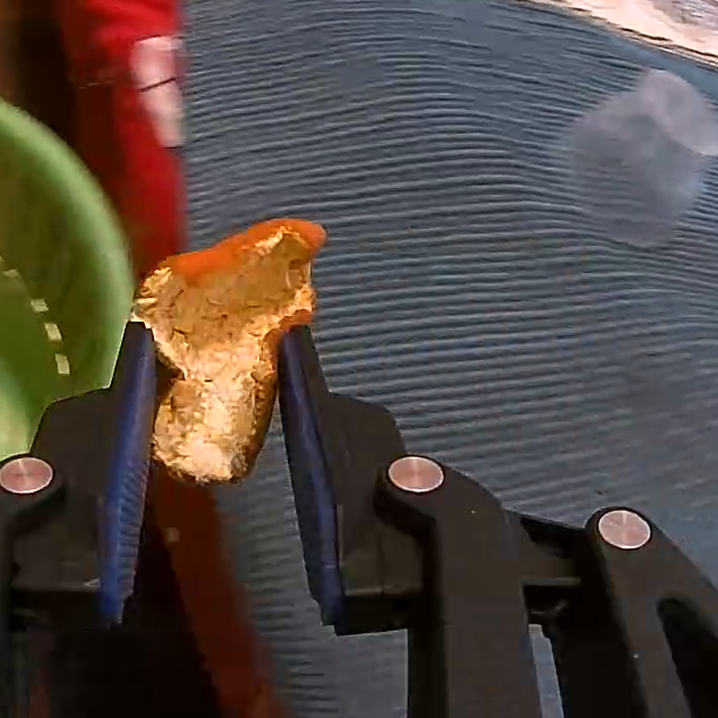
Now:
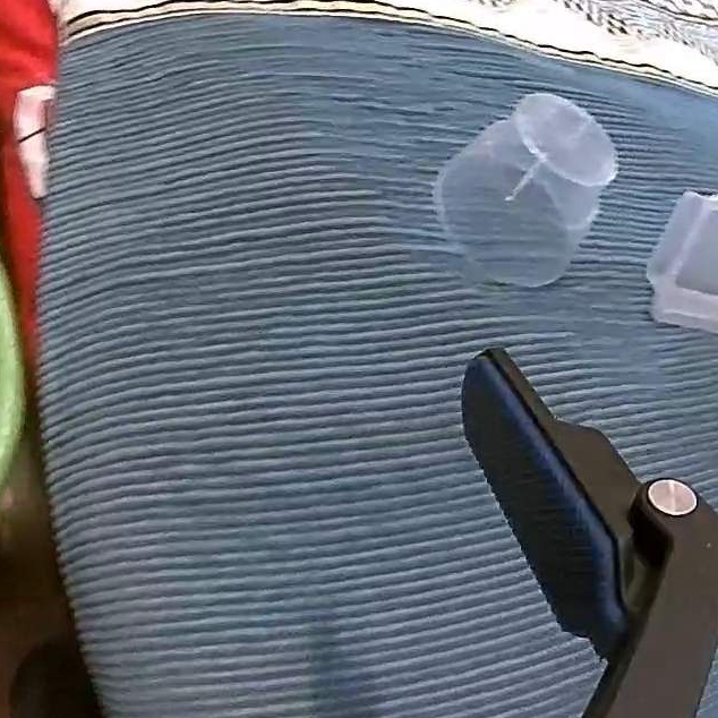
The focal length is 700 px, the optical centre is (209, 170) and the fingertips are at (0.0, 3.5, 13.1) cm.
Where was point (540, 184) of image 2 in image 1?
[660, 153]
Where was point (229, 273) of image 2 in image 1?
[382, 223]
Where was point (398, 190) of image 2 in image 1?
[527, 152]
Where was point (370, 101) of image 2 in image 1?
[494, 68]
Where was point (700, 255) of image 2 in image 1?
out of view
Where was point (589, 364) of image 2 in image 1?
[696, 318]
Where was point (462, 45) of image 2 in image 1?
[561, 23]
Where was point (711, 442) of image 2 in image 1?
out of view
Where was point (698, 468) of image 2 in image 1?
out of view
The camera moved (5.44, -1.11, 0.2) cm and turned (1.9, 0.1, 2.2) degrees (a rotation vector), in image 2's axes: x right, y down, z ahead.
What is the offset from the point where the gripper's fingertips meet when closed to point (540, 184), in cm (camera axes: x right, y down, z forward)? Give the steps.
Same point in image 1: (660, 153)
Lens distortion: too large to triangulate
Estimated depth ≈ 21.6 cm
Right of the camera ≈ 11.1 cm
Down from the camera ≈ 0.5 cm
Offset = (right, down, depth) − fingertips = (11.1, 0.5, 21.6) − (0.0, 3.5, 13.1) = (11.1, -3.0, 8.5) cm
If I closed now, would that point be between the fingertips? no
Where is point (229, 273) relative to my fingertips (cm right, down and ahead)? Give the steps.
Same point in image 1: (382, 223)
Lens distortion: small
Without the rotation = (382, 223) rotated by (-1.9, -0.1, -2.2) degrees = (384, 240)
Parallax in x = 384 − 229 = 155 px
Pixels from centre = 384 − 209 = 175 px
Depth = (focal length × move right − pixels from centre × move ahead) ÷ parallax = (700 × 5.44 − 175 × 0.2) ÷ 155 = (3808 − 35) ÷ 155 = 3773 ÷ 155 = 24.3 cm
Right of the camera = (x − centre x) × depth ÷ focal length = (229 − 209) × 24.3 ÷ 700 = 0.7 cm
Down from the camera = (y − centre y) × depth ÷ focal length = (273 − 170) × 24.3 ÷ 700 = 3.6 cm
Offset = (right, down, depth) − fingertips = (0.7, 3.6, 24.3) − (0.0, 3.5, 13.1) = (0.7, 0.1, 11.2) cm
If I closed now, would that point be between the fingertips? no
